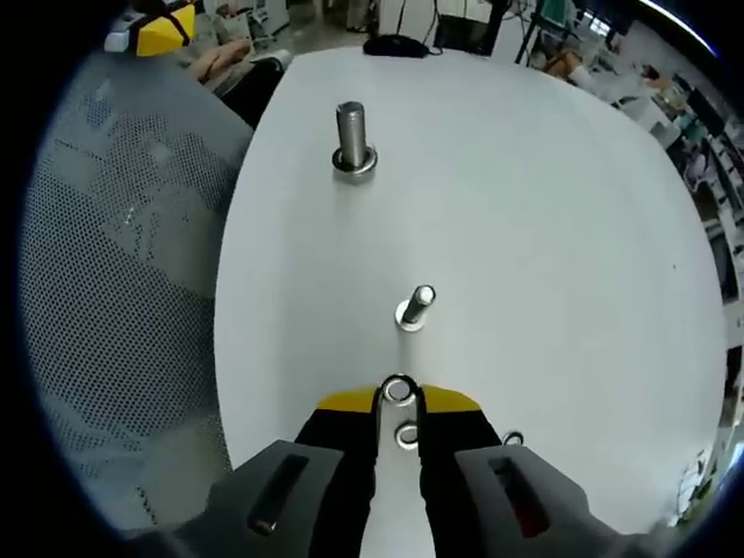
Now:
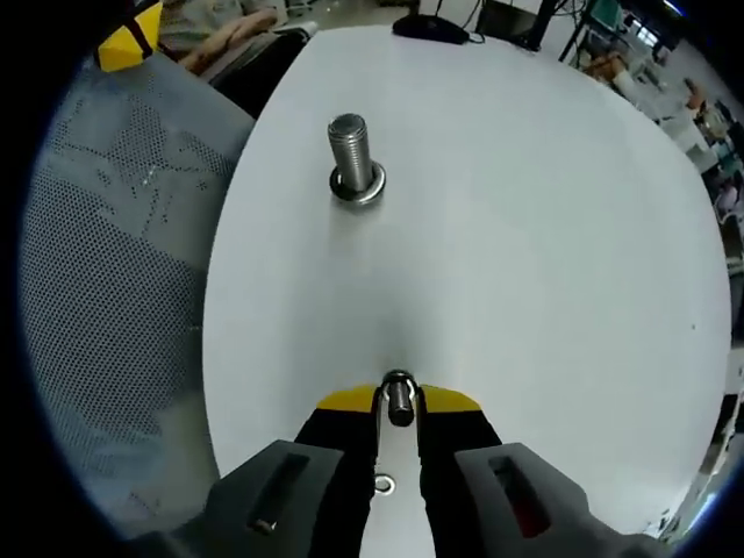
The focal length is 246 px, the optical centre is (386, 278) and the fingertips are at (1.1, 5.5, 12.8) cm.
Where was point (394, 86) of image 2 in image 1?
[372, 93]
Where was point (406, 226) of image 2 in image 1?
[397, 207]
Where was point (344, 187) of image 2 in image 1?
[345, 163]
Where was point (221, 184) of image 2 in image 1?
[225, 188]
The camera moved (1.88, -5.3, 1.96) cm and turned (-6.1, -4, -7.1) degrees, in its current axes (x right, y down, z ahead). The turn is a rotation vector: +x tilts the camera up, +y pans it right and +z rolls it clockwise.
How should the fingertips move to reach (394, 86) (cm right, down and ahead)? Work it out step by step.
Match in image 1: (372, 93)
Lens distortion: too large to triangulate
Estimated depth ~ 19.5 cm
Right of the camera ~ 0.8 cm
Down from the camera ~ -19.6 cm
Offset = (right, down, depth) - fingertips = (0.8, -19.6, 19.5) - (1.1, 5.5, 12.8) = (-0.3, -25.1, 6.7) cm
If I closed now, would that point be between the fingertips? no
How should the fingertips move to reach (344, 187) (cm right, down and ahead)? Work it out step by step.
Match in image 1: (345, 163)
Lens distortion: too large to triangulate
Estimated depth ~ 14.8 cm
Right of the camera ~ -2.7 cm
Down from the camera ~ -5.8 cm
Offset = (right, down, depth) - fingertips = (-2.7, -5.8, 14.8) - (1.1, 5.5, 12.8) = (-3.8, -11.3, 2.0) cm
If I closed now, would that point be between the fingertips? no
